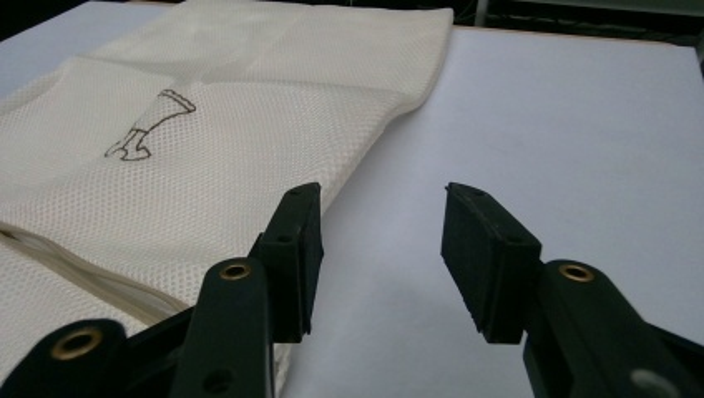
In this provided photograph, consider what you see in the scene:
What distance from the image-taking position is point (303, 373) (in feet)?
0.540

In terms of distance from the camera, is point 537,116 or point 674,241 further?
point 537,116

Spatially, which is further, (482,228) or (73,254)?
(73,254)

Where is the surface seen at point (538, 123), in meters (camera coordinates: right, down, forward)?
(0.136, -0.054, 0.260)

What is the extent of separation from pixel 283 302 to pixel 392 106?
19.2 cm

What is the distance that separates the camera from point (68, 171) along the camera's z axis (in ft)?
0.878

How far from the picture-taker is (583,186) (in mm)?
219

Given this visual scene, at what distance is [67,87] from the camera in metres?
0.340

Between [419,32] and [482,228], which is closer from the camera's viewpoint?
[482,228]

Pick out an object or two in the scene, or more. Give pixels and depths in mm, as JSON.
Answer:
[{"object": "bag", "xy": [206, 150], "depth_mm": 265}]

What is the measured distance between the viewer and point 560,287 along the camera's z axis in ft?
0.221

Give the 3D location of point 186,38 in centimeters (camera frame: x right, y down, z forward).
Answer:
(-18.7, -18.2, 40.7)

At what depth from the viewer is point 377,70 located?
1.050 ft

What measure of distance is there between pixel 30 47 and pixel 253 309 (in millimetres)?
576

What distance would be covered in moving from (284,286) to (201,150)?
0.221m

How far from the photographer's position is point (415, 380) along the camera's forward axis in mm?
159

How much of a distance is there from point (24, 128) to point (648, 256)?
1.544ft

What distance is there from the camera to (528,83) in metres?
0.293
